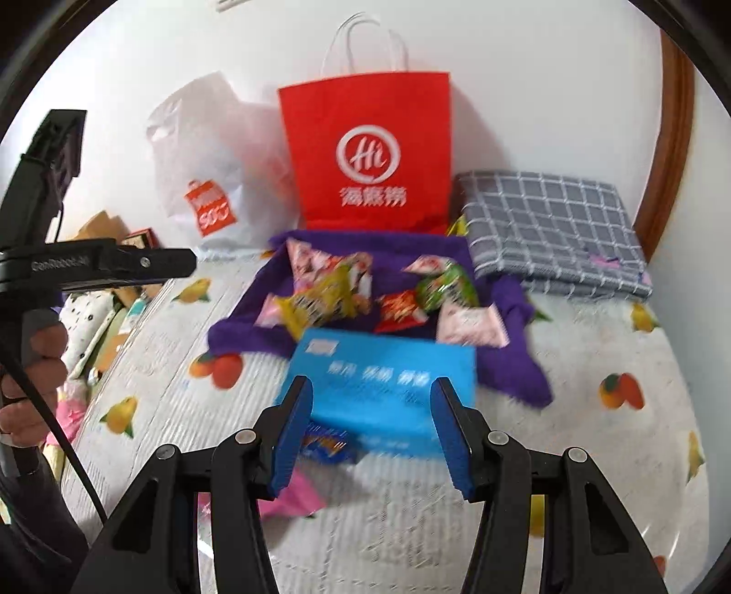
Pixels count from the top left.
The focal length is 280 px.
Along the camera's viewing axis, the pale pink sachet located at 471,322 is 0.290 meters out.
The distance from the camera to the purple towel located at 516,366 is 0.239 meters.
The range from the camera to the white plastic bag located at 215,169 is 0.330 meters.
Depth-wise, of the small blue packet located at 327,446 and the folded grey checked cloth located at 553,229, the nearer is the small blue packet.
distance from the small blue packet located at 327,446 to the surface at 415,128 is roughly 0.364 meters
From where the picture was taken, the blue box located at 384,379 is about 0.211 meters away.
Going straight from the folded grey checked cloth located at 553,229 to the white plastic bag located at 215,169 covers 0.520 meters.
